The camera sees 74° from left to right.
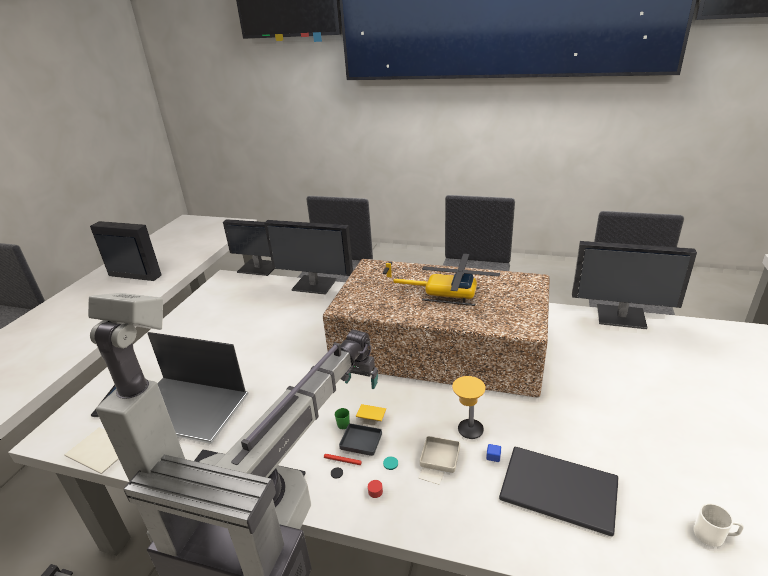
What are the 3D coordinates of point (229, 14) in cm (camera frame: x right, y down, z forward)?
(-137.0, -242.4, 449.9)

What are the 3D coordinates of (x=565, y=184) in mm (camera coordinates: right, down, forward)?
(1578, -900, 4412)

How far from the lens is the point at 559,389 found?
85.09 inches

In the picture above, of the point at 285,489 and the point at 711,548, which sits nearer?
the point at 285,489

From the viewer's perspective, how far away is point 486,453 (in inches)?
74.42

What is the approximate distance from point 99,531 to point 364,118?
3.692 meters

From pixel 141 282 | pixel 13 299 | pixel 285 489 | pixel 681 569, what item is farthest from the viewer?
pixel 13 299

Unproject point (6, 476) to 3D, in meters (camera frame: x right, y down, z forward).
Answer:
(-2.135, 1.066, 2.871)

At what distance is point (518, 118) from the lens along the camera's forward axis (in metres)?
4.250

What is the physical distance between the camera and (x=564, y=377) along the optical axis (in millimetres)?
2224

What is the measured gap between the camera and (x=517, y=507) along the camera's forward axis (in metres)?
1.690

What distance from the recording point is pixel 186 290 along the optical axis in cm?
460.0

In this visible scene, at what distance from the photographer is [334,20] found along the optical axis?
13.493ft

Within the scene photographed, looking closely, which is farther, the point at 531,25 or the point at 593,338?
the point at 531,25

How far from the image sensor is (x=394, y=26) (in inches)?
157.79

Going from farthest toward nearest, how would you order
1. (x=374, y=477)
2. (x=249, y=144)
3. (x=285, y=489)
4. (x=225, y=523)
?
(x=249, y=144)
(x=374, y=477)
(x=285, y=489)
(x=225, y=523)

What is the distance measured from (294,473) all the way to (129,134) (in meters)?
4.501

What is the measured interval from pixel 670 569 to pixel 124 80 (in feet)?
17.551

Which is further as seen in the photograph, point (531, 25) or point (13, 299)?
point (531, 25)

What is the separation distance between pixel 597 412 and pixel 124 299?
177.1cm

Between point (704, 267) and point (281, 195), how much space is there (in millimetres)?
4035

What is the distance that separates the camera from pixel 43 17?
3915mm

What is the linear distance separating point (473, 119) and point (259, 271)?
2350mm
